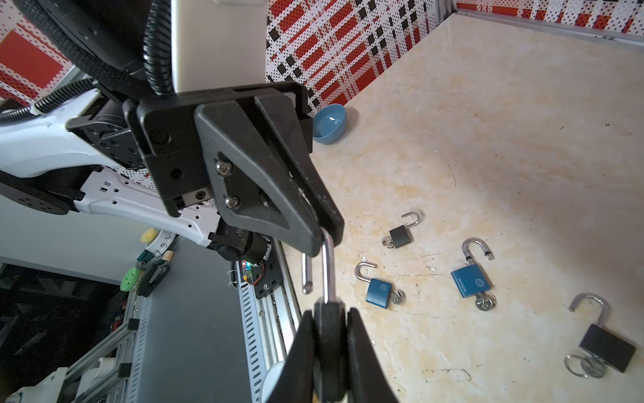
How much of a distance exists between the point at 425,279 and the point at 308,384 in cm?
34.6

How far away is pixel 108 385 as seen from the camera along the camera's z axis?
0.57 m

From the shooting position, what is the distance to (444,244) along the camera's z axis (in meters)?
0.37

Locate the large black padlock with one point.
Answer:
(606, 345)

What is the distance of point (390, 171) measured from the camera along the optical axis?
0.49 meters

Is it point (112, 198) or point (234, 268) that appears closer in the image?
point (112, 198)

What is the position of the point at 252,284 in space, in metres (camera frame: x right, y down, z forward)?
(-0.167, 0.185, 0.509)

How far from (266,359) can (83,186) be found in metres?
0.40

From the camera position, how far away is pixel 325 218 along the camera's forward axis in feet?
0.33

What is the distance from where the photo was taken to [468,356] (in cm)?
29.3

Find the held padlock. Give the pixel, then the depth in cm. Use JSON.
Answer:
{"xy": [329, 323], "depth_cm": 8.1}

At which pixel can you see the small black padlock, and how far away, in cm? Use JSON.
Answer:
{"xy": [401, 235], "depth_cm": 39.8}

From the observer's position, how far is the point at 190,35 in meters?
0.10

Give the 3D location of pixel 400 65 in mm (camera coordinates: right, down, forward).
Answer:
(211, -346, 637)

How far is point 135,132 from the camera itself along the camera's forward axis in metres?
0.11

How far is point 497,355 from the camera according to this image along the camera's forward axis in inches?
11.05

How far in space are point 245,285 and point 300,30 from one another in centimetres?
60.9

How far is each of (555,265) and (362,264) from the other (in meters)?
0.27

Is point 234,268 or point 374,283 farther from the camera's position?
point 234,268

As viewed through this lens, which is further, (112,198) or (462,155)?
(462,155)
